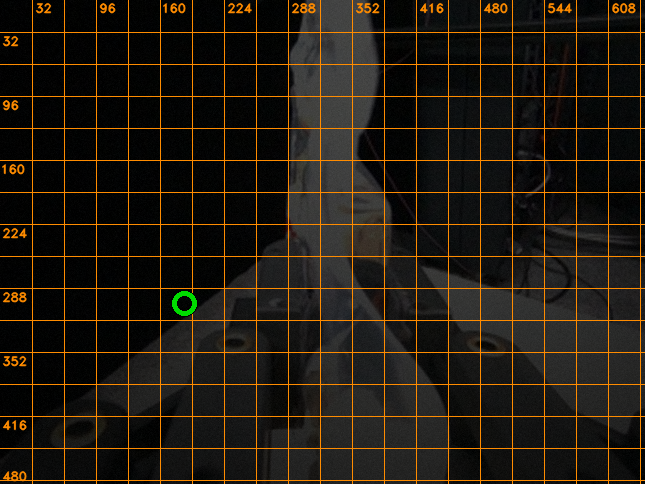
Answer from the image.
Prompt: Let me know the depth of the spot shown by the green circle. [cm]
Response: 106.1 cm

